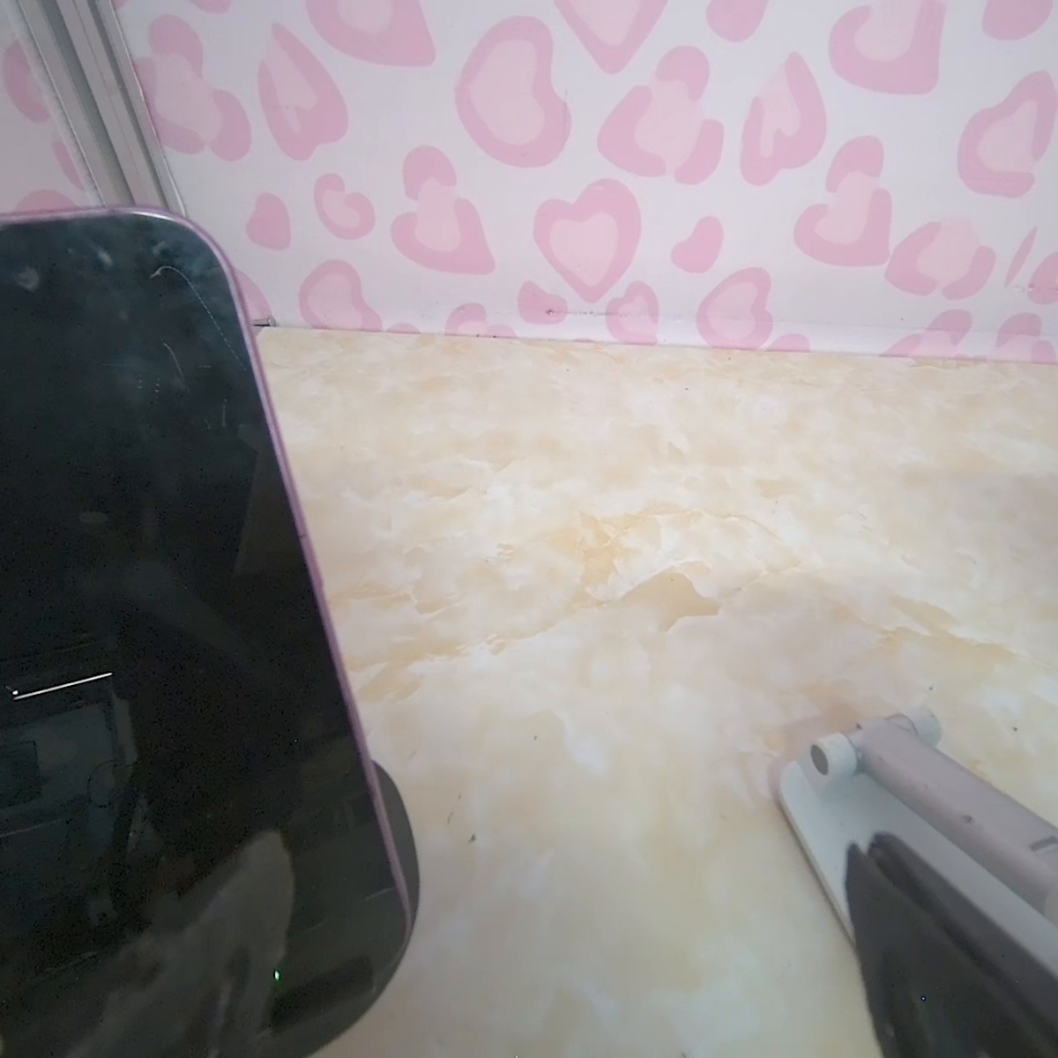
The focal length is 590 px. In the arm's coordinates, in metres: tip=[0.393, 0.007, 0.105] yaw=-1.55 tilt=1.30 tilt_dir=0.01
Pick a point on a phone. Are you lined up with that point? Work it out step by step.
Phone: pixel (29, 541)
Spot straight below the gripper: (546, 1021)
Offset right in the image: about -0.084 m
Offset up in the image: about 0.032 m
Image right, in the arm's axes = (cos(yaw), sin(yaw)) = (cos(-1.55), sin(-1.55)) = (0.021, -1.000)
Image up, in the arm's axes = (-sin(yaw), cos(yaw)) = (1.000, 0.021)
Move = offset right * image right + offset up * image up = -0.084 * (0.021, -1.000) + 0.032 * (1.000, 0.021) = (0.030, 0.085) m
Target = tip + move = (0.393, 0.007) + (0.030, 0.085) = (0.423, 0.092) m
Length of the move = sqrt(0.030^2 + 0.085^2) = 0.090 m
Lined up (within 0.02 m)? 0.090 >= 0.02, so no
